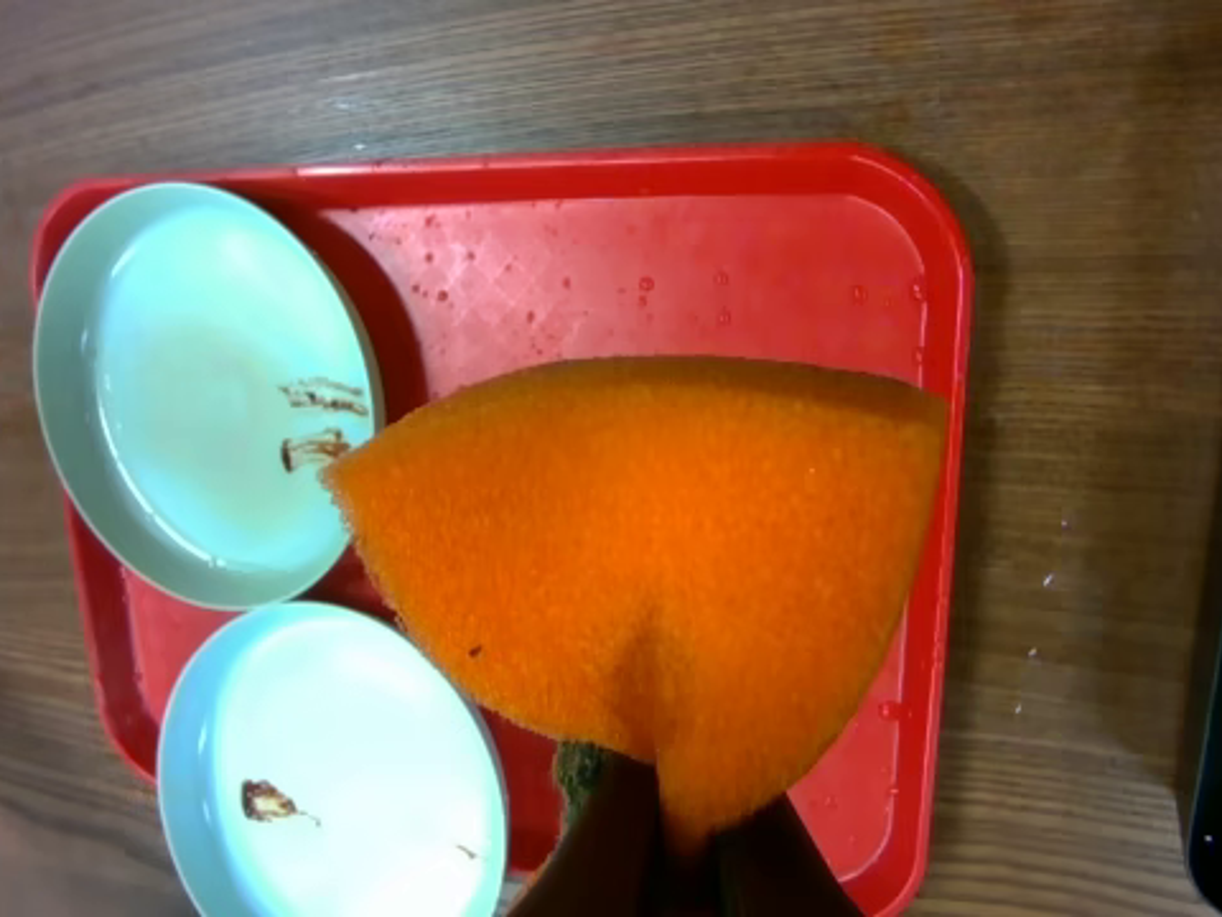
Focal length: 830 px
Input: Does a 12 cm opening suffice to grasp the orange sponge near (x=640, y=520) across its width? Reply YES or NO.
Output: YES
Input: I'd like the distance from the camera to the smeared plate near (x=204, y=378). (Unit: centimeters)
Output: 37.0
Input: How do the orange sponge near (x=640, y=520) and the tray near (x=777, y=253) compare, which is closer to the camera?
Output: orange sponge
